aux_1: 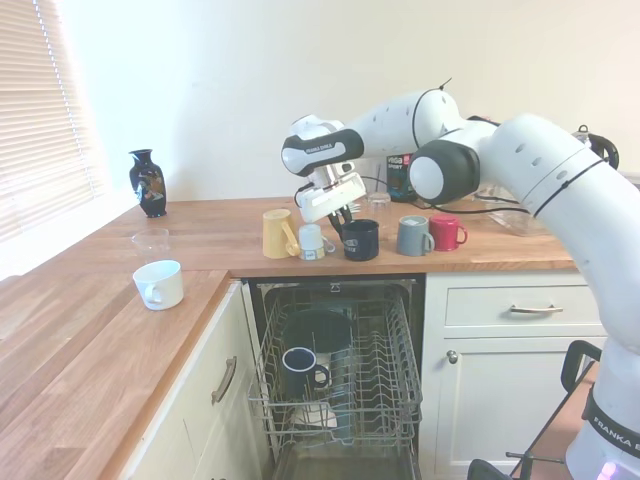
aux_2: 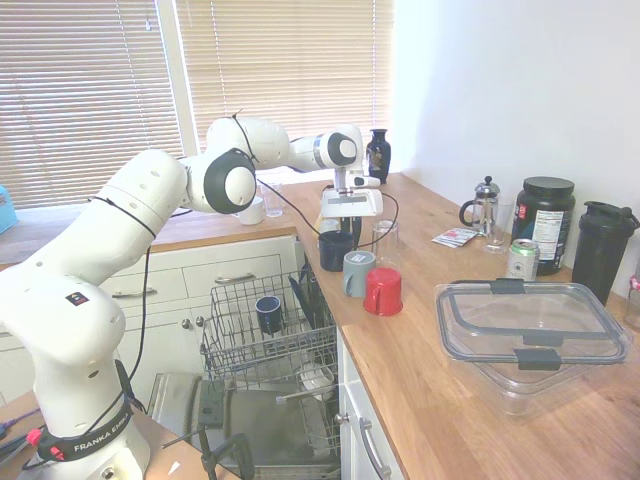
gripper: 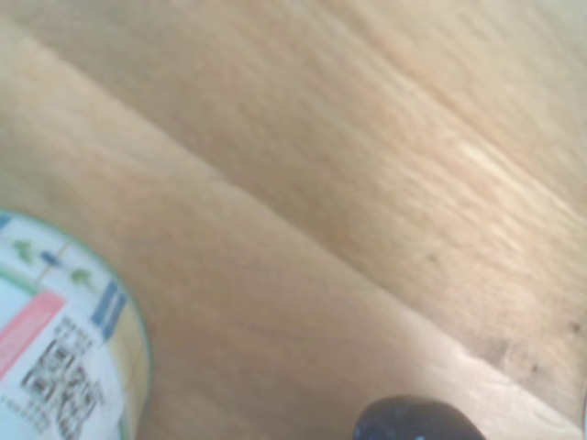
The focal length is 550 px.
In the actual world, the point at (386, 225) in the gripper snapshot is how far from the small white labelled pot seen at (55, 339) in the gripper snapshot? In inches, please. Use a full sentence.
Between the point at (386, 225) in the gripper snapshot and the small white labelled pot seen at (55, 339) in the gripper snapshot, the distance is 3.4 inches.
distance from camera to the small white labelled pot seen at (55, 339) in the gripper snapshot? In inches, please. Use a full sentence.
In camera coordinates, the small white labelled pot seen at (55, 339) in the gripper snapshot has a depth of 4.0 inches.
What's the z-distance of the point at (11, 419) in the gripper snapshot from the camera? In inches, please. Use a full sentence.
The camera sees the point at (11, 419) in the gripper snapshot at a depth of 3.4 inches.
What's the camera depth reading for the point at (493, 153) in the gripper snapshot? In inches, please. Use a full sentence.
The distance from the camera to the point at (493, 153) in the gripper snapshot is 6.1 inches.
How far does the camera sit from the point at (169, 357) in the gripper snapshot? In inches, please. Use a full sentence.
Along the camera's viewing axis, the point at (169, 357) in the gripper snapshot is 5.6 inches out.
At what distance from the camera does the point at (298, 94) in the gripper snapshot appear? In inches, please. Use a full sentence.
Along the camera's viewing axis, the point at (298, 94) in the gripper snapshot is 5.4 inches out.
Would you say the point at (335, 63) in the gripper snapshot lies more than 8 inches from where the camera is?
no
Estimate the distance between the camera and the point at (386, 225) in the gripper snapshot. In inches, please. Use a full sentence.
The photo places the point at (386, 225) in the gripper snapshot at a depth of 5.9 inches.
